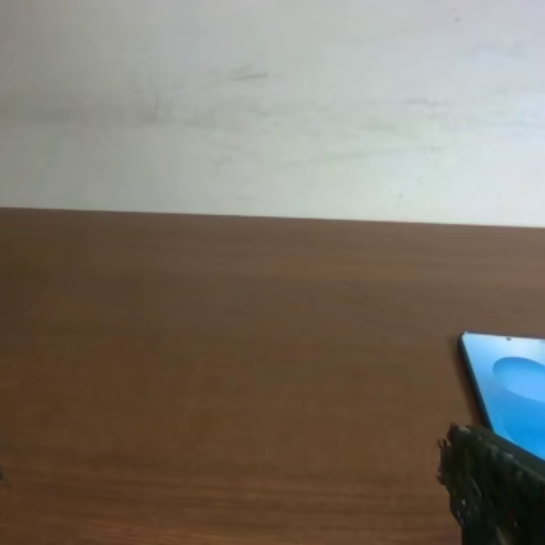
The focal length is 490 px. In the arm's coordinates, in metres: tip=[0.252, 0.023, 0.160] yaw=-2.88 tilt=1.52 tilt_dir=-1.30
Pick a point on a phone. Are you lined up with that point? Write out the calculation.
Phone: at (541, 414)
Going straight down, the gripper lands: below the picture
Error right in the picture ≈ 0.202 m
Error up in the picture ≈ 0.171 m
Picture right, in the arm's axes = (cos(yaw), sin(yaw)) = (cos(-2.88), sin(-2.88)) = (-0.966, -0.259)
Picture up, in the arm's axes = (-sin(yaw), cos(yaw)) = (0.259, -0.966)
Move = error right * picture right + error up * picture up = 0.202 * (-0.966, -0.259) + 0.171 * (0.259, -0.966) = (-0.151, -0.218) m
Target = tip + move = (0.252, 0.023) + (-0.151, -0.218) = (0.101, -0.195) m
Length of the move = sqrt((-0.151)^2 + (-0.218)^2) = 0.265 m
Lined up (within 0.02 m)? 0.265 >= 0.02, so no
